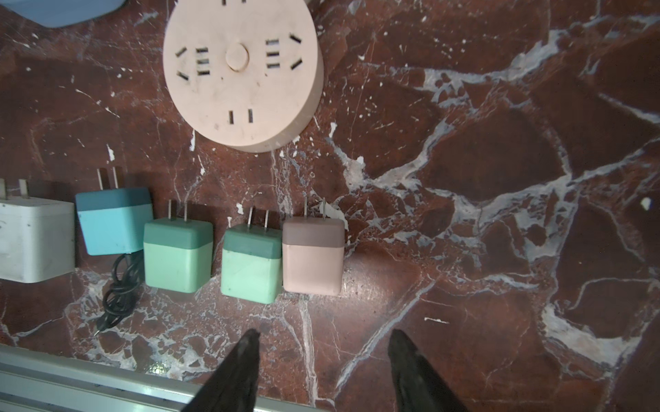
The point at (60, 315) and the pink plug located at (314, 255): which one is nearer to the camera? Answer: pink plug located at (314, 255)
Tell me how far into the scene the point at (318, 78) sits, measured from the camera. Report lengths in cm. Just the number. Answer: 14.5
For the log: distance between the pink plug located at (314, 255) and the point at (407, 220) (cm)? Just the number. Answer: 7.2
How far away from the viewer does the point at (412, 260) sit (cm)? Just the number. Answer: 17.2
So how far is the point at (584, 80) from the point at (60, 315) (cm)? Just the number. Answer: 44.9
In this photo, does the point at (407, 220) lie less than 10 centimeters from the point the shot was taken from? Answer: No.
